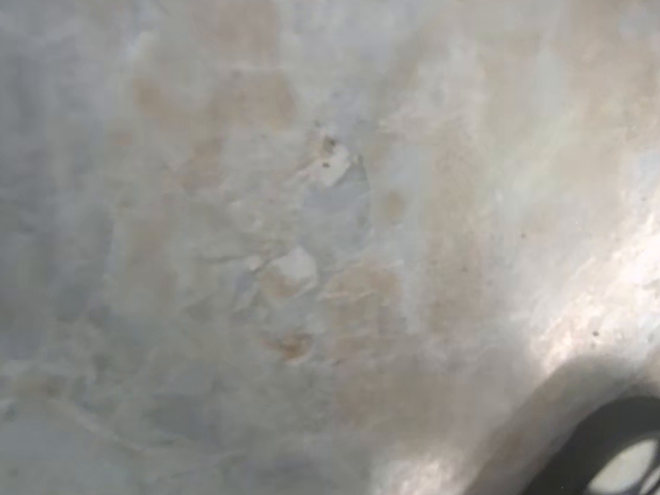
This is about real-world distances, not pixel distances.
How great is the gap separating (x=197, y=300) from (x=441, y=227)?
1.53 inches

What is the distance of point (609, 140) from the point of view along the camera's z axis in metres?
0.091

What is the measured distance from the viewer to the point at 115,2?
9.0 cm

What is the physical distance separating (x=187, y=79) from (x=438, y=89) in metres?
0.036

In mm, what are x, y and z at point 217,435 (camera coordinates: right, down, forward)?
(-16, 28, 107)

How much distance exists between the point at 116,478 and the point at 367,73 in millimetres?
72

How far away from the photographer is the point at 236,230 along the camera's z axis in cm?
9.8

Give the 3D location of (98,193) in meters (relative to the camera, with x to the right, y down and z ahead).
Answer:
(-0.031, -0.008, 0.097)

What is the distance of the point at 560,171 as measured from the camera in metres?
0.093

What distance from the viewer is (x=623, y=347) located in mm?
100

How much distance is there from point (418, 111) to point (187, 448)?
0.062 meters

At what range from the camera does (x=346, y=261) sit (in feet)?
0.323

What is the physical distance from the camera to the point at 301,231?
3.83 inches

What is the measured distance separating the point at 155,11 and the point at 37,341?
49 millimetres

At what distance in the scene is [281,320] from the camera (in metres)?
0.101

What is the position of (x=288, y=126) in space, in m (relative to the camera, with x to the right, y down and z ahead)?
(-0.005, -0.017, 0.093)

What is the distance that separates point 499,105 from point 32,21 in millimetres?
65

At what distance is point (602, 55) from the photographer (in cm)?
8.7
